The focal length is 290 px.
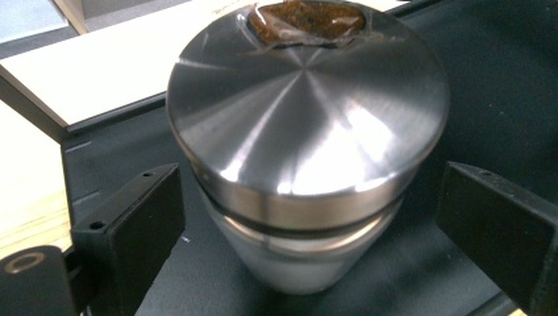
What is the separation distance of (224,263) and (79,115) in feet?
0.546

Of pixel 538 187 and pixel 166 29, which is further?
pixel 166 29

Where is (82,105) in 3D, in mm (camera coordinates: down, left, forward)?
(-42, 157, 225)

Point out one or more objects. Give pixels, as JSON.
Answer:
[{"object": "brushed-steel lid", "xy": [305, 132]}]

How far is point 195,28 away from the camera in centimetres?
27.4

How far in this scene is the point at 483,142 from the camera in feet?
0.644

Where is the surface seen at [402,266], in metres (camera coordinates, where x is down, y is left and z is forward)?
(0.059, -0.067, 0.156)

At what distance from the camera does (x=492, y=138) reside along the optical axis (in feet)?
0.648

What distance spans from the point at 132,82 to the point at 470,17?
31.4cm

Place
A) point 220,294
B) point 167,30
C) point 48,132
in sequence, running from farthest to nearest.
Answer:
point 167,30 > point 48,132 > point 220,294

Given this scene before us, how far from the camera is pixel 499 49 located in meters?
0.245

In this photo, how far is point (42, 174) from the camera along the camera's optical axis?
0.194 metres

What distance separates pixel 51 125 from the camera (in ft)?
0.661

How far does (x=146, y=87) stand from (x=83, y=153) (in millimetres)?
70

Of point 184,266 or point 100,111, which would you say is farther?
point 100,111

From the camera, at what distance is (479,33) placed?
257 mm

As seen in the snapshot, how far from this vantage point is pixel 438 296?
0.478 feet

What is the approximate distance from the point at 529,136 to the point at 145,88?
28.9 cm
